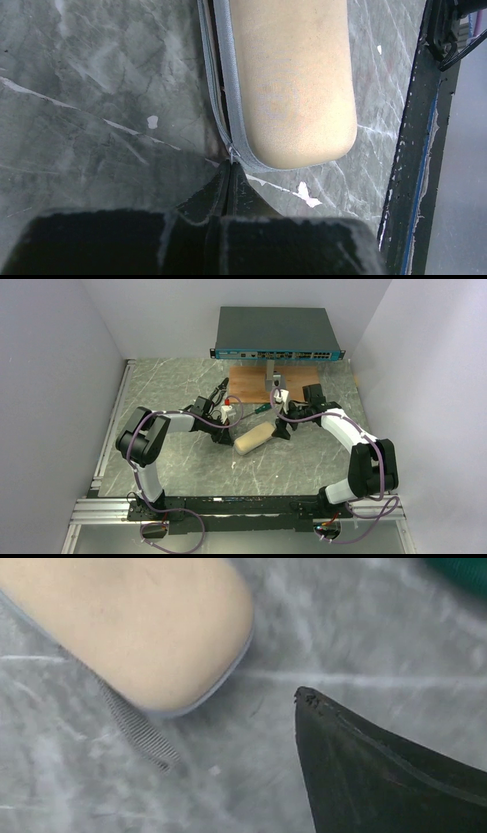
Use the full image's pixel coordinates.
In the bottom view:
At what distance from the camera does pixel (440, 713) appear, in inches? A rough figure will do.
10 inches
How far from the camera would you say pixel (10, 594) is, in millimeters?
187 millimeters
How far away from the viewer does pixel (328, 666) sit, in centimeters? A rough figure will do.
25 centimeters
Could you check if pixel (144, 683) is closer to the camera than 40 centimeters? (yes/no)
yes
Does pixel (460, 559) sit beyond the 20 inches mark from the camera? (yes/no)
no
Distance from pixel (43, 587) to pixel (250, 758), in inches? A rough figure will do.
5 inches
